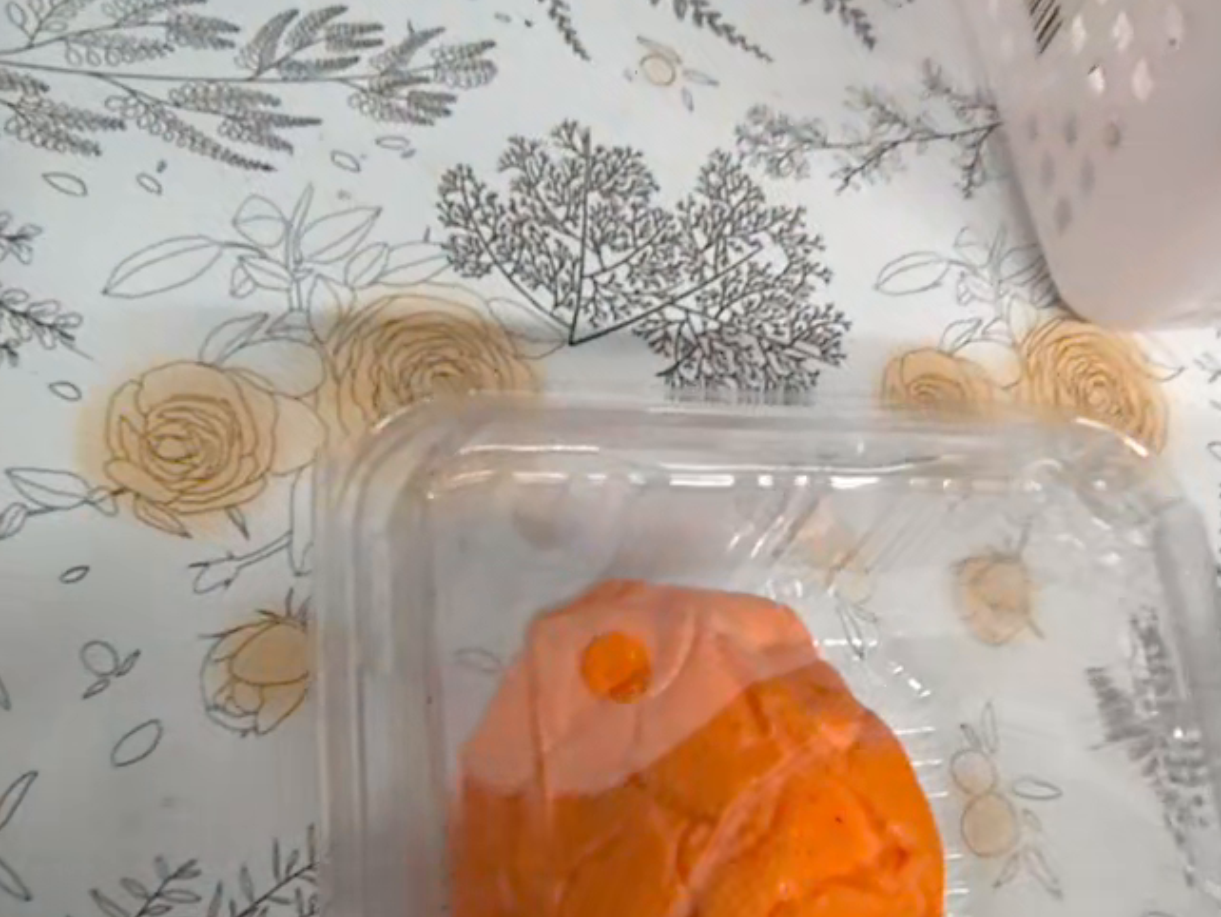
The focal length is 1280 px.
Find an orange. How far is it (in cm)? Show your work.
Location: (693, 838)
Endpoints: (455, 807), (941, 858)
Span in pixels = √((941 − 455)² + (858 − 807)²) = 489 px
Real span ≈ 6.9 cm
Distance from the camera = focal length × real span / span in pixels = 1280 × 6.9 / 489 = 18.1 cm
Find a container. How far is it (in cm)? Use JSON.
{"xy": [986, 562], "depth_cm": 26.2}
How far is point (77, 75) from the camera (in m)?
0.226
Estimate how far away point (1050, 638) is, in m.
0.261
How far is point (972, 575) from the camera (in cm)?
25.9
